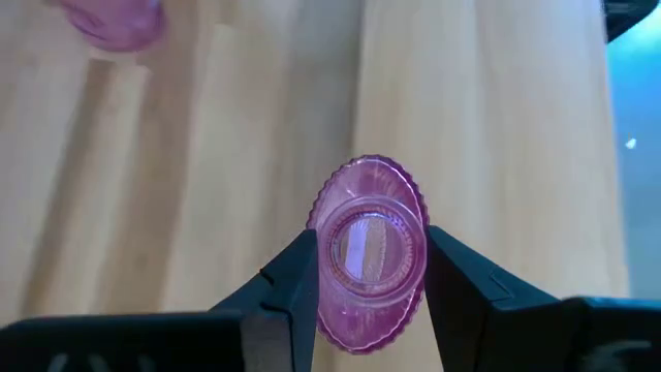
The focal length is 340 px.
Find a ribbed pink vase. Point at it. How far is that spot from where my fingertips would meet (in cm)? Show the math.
Where the fingertips would meet: at (369, 243), depth ≈ 10.9 cm
Ribbed pink vase: at (368, 218), depth ≈ 10.5 cm
Ahead = object depth − fingertip depth = 10.5 − 10.9 = -0.4 cm
Right of the fingertips ≈ -0.1 cm
Down from the fingertips ≈ -0.8 cm
Straight-line distance = √(ahead² + right² + down²) = √((-0.4)² + (-0.1)² + (-0.8)²) = 0.9 cm
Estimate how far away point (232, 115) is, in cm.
26.2
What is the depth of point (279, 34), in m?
0.281
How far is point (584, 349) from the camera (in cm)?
4.0
